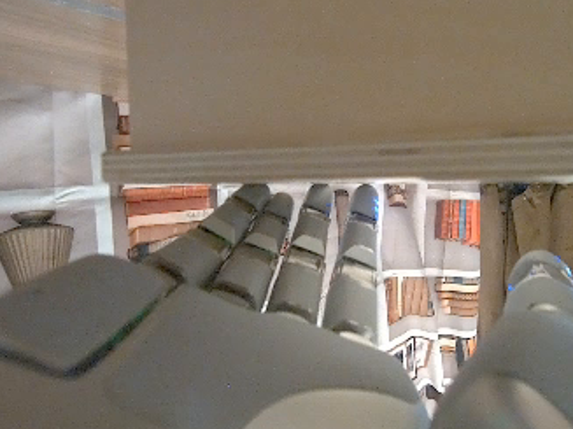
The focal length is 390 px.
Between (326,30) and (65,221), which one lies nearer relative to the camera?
(326,30)

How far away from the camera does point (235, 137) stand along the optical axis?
0.335 ft

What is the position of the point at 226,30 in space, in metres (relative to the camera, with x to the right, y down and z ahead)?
(-0.015, -0.044, 0.103)

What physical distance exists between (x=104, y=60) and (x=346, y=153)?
0.284m

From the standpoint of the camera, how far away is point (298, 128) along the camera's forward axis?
0.317ft

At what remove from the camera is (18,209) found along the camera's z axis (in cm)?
49.7

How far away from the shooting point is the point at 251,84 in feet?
0.332

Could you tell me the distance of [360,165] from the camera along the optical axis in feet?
0.282

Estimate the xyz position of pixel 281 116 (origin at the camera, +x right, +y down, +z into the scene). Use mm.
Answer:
(-1, -23, 98)

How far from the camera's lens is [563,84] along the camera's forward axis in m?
0.074

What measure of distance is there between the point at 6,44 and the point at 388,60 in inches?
11.58

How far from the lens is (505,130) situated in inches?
3.10

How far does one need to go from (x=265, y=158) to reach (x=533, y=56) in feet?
0.203

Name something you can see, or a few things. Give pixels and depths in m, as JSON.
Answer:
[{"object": "top panel", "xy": [367, 30], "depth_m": 0.090}]

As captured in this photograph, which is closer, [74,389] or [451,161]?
[74,389]

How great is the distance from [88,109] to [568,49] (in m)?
0.496

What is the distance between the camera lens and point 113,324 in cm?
6.4

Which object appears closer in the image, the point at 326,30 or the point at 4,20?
the point at 326,30
